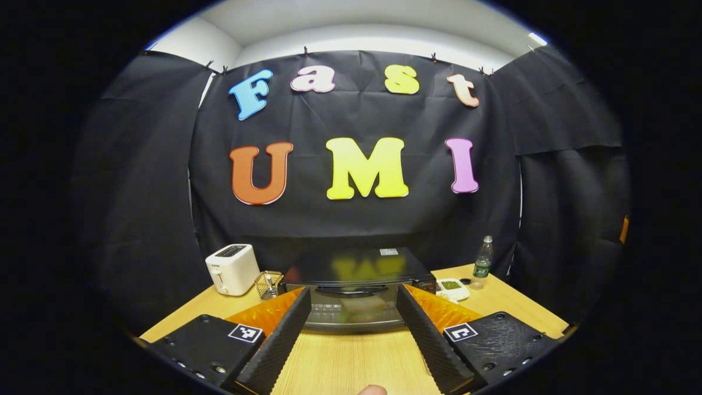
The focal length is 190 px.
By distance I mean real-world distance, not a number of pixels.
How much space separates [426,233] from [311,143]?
2.096ft

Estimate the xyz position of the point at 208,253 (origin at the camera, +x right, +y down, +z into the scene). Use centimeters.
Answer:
(-70.2, 29.6, 69.1)

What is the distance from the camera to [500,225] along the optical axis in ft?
2.35

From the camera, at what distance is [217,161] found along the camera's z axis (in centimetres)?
68.2

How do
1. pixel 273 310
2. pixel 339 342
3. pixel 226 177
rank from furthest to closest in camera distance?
1. pixel 226 177
2. pixel 339 342
3. pixel 273 310

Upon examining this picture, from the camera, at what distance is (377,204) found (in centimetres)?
72.7

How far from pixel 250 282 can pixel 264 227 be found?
0.26m

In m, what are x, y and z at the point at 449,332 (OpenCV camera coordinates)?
(0.046, 0.070, 0.057)

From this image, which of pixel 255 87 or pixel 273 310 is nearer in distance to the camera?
pixel 273 310

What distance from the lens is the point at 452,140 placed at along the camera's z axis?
0.73 meters

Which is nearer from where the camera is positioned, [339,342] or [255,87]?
[339,342]

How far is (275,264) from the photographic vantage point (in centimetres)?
70.2

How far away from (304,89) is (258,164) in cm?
45.7

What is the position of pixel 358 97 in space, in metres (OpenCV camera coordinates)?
(0.029, -0.524, 0.761)

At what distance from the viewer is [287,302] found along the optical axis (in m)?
0.11

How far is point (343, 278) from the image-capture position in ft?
1.07

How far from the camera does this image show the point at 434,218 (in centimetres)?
71.8

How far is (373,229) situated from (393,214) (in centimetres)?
10.4

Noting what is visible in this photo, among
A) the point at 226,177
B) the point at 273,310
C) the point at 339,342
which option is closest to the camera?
the point at 273,310

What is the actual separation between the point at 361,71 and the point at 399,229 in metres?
0.89

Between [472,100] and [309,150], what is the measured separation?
900 millimetres

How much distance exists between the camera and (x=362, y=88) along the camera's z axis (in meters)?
0.76

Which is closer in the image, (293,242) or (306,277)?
(306,277)
